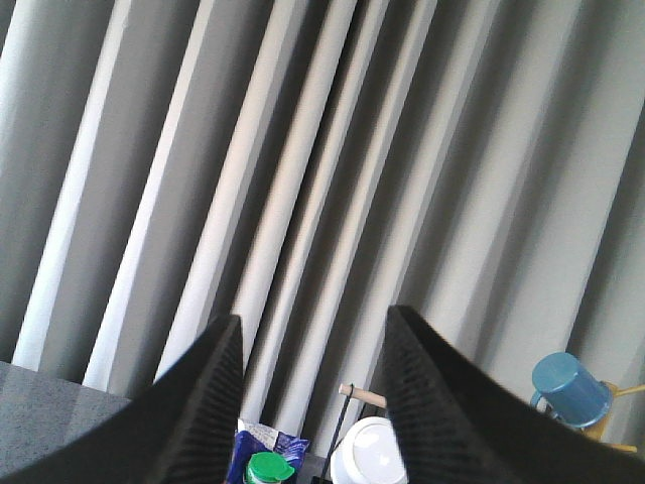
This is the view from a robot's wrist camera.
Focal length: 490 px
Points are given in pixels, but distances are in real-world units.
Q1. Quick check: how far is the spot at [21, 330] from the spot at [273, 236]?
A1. 437 millimeters

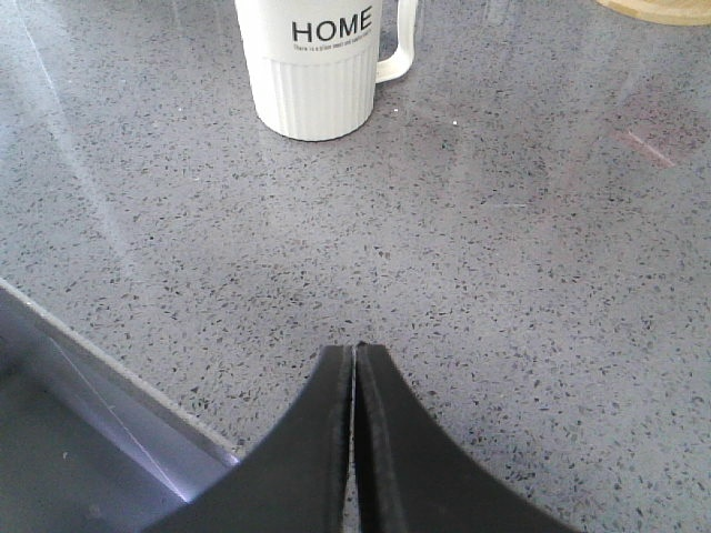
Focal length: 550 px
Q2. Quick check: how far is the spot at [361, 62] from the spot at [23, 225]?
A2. 200 millimeters

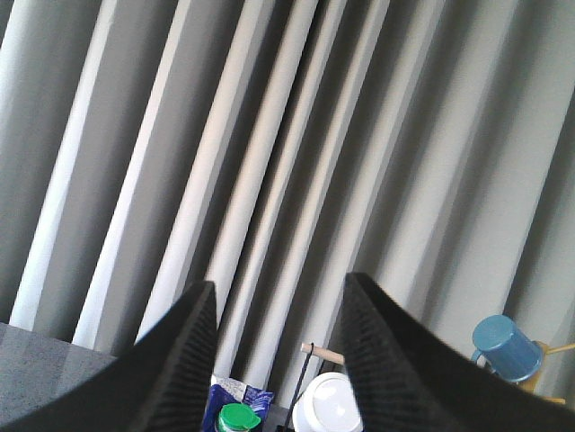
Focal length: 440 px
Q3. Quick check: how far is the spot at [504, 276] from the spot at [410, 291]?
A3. 179 millimeters

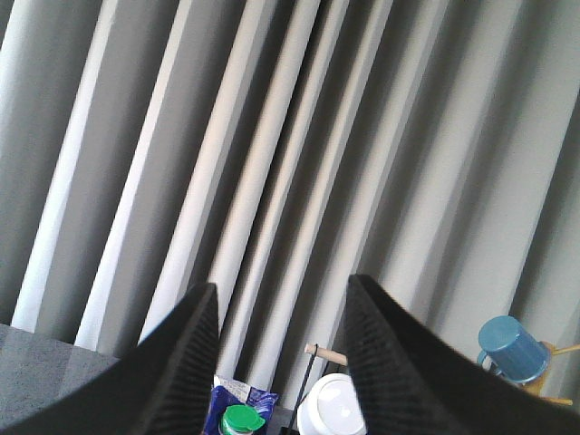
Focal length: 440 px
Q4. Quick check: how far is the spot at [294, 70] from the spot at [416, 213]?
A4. 343 millimeters

